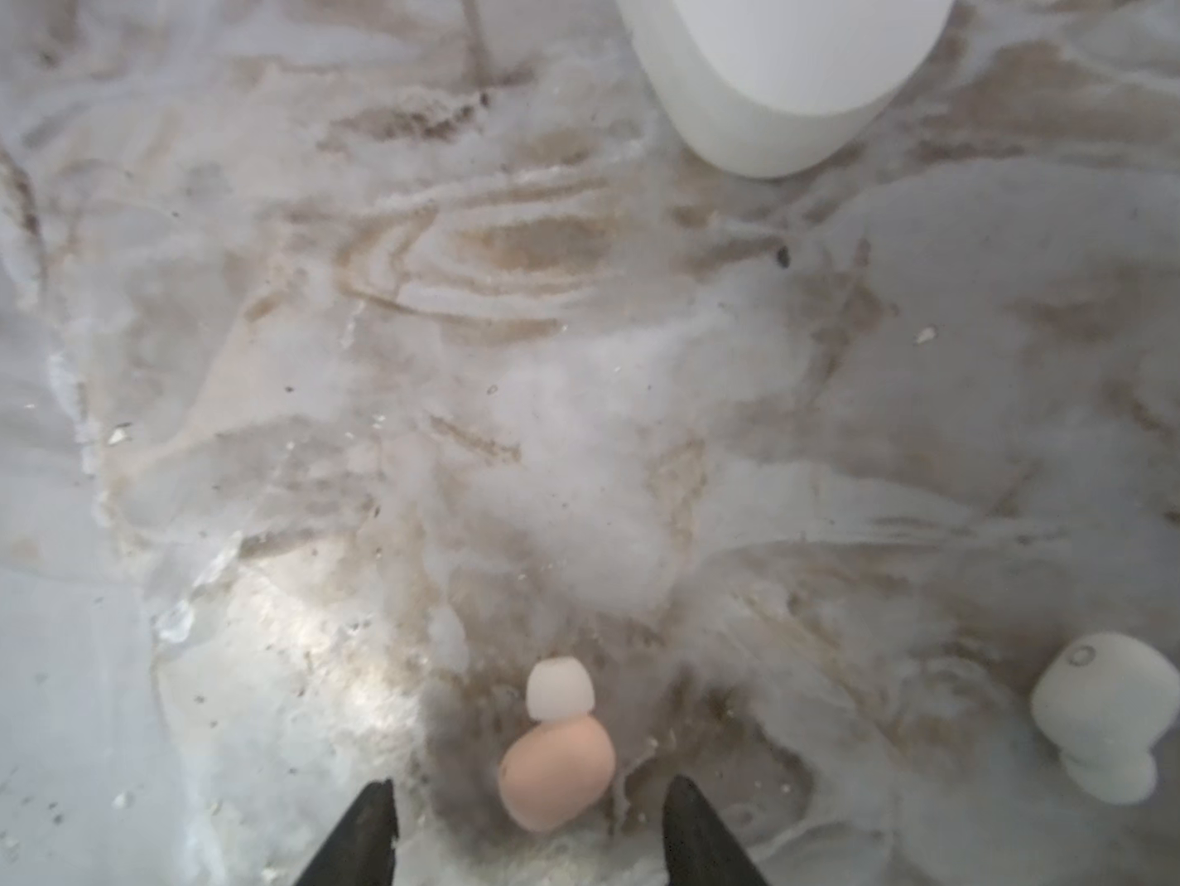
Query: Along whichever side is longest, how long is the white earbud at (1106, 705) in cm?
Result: Around 3 cm long.
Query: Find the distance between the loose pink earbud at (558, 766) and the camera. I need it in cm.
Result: That's 9 cm.
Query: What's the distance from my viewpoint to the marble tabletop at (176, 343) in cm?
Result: Maybe 11 cm.
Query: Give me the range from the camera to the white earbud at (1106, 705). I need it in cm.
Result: Its depth is about 9 cm.
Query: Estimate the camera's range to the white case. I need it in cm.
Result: Maybe 8 cm.
